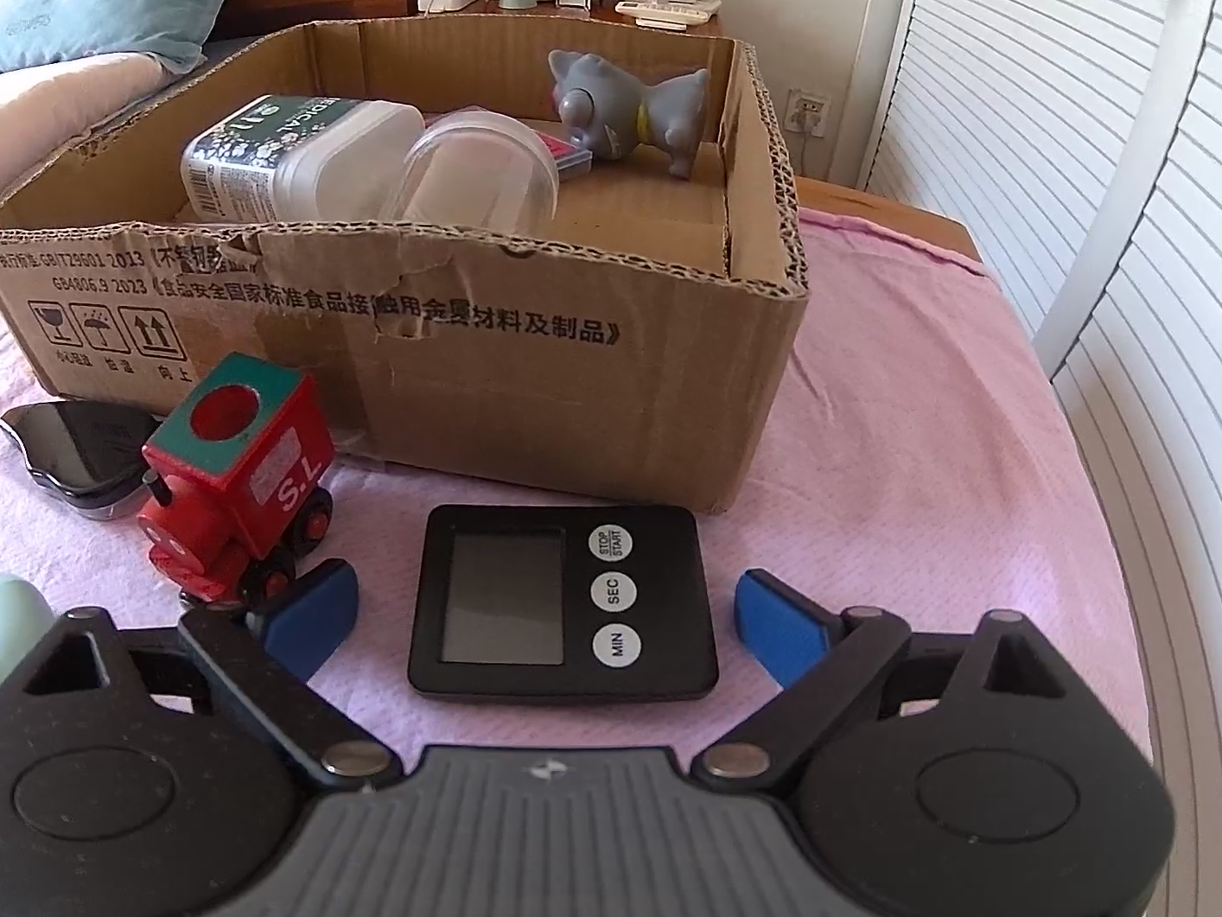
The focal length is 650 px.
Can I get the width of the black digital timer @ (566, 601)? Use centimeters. 7.0 cm
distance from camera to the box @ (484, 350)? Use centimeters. 13.8 cm
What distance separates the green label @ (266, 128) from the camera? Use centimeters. 21.1 cm
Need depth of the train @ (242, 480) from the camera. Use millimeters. 124 mm
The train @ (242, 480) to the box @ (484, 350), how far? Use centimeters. 5.9 cm
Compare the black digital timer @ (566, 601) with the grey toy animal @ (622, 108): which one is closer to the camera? the black digital timer
